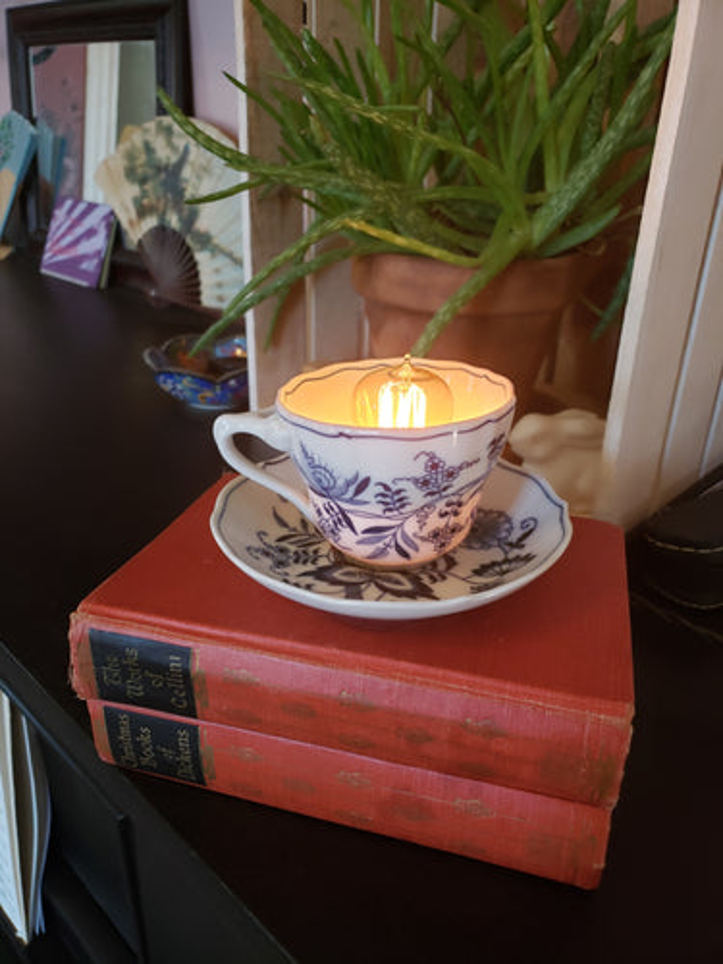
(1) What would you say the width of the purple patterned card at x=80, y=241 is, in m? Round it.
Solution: 0.07 m
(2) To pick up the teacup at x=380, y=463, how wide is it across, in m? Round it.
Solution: 0.11 m
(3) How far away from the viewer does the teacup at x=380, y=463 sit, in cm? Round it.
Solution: 43 cm
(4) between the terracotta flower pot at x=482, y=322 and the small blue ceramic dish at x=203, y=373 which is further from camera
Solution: the small blue ceramic dish
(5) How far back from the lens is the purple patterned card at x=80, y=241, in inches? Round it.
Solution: 46 in
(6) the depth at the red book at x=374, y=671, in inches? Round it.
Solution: 16 in
